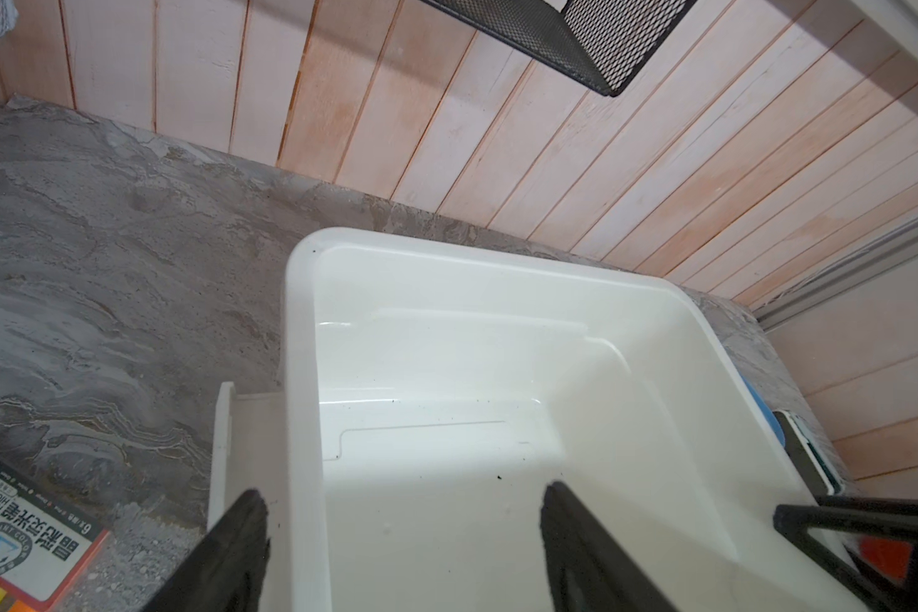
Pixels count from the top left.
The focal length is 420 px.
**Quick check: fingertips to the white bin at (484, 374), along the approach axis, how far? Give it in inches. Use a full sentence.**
Depth-wise, along the approach, the white bin at (484, 374) lies in front of the fingers by 8.8 inches.

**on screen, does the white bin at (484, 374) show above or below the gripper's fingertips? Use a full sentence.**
The white bin at (484, 374) appears above the gripper's fingertips in the image.

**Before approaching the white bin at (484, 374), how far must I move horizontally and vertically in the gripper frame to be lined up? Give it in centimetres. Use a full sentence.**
To line the gripper up with the white bin at (484, 374) in its own frame, it should move 7.4 centimetres to the right and 15.3 centimetres down.

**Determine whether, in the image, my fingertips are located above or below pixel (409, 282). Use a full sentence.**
In the image, the fingertips are below pixel (409, 282).

